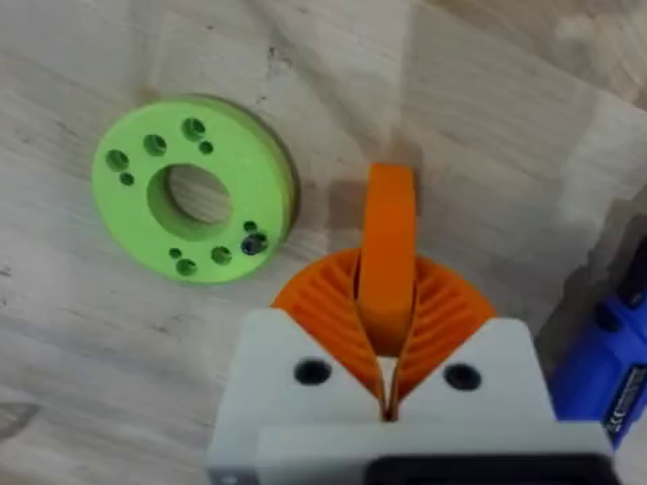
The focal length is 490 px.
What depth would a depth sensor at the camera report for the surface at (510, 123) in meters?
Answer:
0.211
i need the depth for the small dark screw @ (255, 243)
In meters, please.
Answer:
0.227
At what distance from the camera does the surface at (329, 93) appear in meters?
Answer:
0.216
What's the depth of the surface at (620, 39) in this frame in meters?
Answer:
0.190
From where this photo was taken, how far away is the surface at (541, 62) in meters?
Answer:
0.198
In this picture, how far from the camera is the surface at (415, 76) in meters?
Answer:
0.208
